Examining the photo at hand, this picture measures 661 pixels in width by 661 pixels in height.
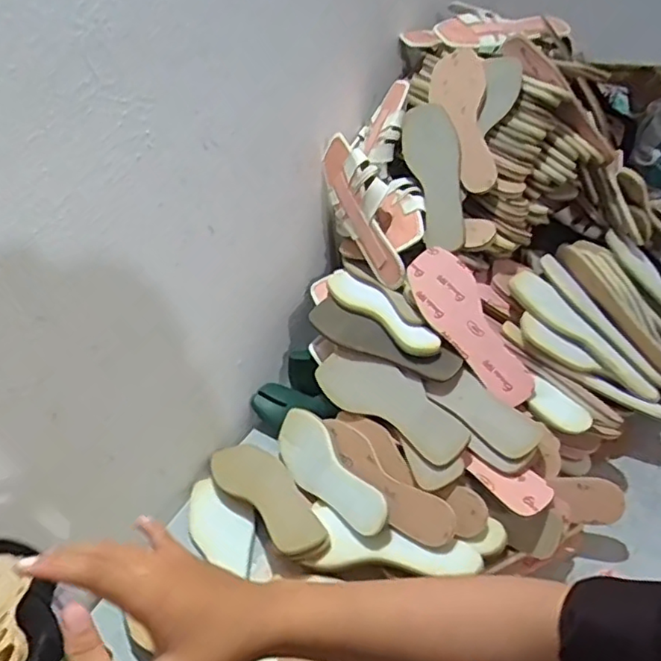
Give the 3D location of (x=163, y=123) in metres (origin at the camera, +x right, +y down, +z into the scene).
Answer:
(-0.174, -0.216, 0.620)

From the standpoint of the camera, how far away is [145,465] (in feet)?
2.43

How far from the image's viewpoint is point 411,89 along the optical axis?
0.91 m

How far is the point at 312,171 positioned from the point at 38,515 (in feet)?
1.92

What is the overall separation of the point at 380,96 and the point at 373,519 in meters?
0.69

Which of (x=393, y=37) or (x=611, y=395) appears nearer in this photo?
(x=611, y=395)

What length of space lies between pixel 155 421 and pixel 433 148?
0.53m

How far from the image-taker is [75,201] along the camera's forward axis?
55.8 centimetres

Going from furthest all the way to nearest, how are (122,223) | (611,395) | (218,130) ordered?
(611,395) → (218,130) → (122,223)

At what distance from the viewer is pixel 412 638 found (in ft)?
1.22

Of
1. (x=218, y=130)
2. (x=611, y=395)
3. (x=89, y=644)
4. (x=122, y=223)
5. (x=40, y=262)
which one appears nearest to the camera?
(x=89, y=644)

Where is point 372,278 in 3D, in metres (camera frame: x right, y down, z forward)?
(0.063, -0.078, 0.890)

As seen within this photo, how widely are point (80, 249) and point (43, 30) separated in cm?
19.1

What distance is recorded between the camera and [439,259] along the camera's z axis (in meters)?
0.81

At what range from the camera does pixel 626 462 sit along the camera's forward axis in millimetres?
788

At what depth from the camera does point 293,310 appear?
95.1 centimetres

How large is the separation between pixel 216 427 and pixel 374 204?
393mm

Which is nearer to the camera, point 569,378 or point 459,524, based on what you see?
point 459,524

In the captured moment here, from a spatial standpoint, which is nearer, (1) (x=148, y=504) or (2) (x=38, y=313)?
(2) (x=38, y=313)

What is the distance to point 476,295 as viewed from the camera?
807 mm

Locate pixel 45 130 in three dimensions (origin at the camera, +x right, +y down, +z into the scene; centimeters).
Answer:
(-24.5, -17.2, 51.0)

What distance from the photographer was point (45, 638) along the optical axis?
0.30 meters

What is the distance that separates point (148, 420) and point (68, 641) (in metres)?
0.43
